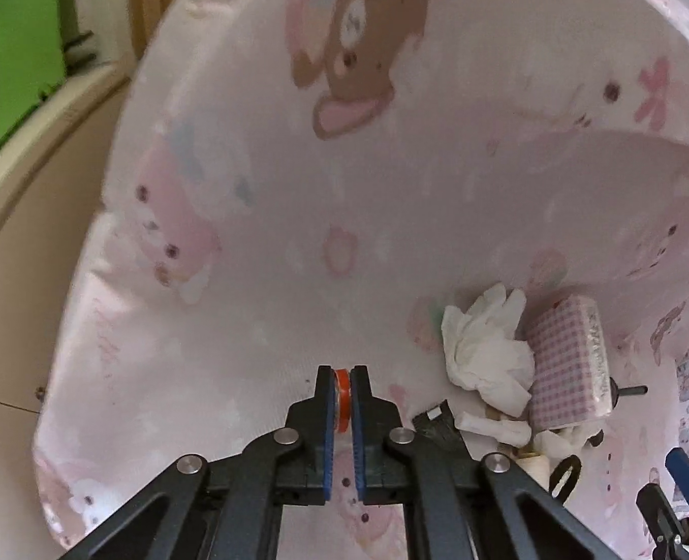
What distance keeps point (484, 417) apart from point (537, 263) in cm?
8.7

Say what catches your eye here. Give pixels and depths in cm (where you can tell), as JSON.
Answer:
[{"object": "small red-and-white wrapper", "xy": [340, 395]}, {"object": "pink bear-print cushion", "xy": [289, 238], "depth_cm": 13.9}]

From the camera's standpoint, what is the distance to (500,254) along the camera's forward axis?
145mm

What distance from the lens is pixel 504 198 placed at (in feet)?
0.408

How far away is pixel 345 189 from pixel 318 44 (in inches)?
2.51

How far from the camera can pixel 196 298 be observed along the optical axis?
0.444 feet

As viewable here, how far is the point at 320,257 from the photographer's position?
14.8 cm

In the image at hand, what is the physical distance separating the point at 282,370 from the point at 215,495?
8.2cm

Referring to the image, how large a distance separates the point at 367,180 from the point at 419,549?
130 mm

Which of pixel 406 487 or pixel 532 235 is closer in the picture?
pixel 406 487

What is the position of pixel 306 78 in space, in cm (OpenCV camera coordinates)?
(-1.3, -7.2, 9.4)

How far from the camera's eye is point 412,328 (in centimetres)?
16.6

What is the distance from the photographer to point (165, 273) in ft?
0.402

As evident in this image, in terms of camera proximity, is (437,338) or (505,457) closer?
(505,457)

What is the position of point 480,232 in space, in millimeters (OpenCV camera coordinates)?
(66, -23, 140)

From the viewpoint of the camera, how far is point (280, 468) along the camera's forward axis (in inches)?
2.82

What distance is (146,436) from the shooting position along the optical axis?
0.112 meters

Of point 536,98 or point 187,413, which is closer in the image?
point 536,98
